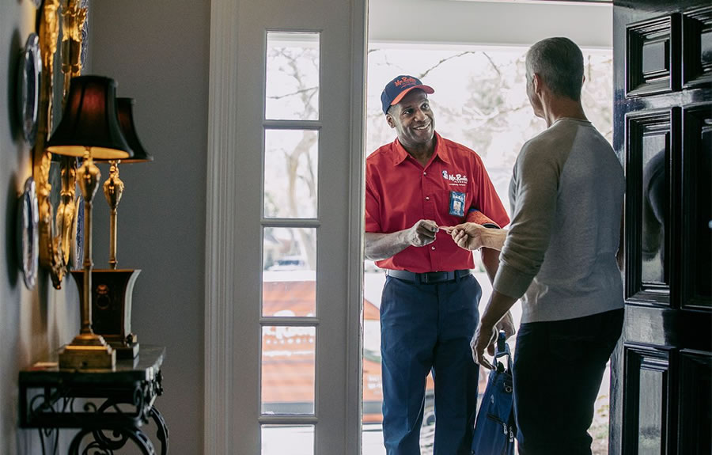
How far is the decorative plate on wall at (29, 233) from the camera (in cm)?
211.3
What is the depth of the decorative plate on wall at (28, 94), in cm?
213.9
